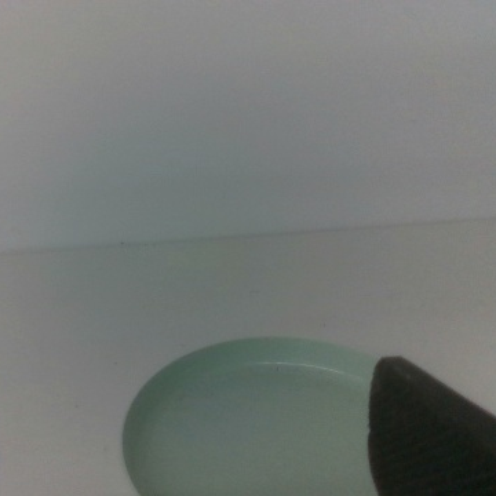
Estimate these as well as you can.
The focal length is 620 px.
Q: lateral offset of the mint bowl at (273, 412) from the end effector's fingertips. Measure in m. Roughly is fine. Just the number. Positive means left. -0.07
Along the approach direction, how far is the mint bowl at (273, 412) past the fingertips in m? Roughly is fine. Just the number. 0.24
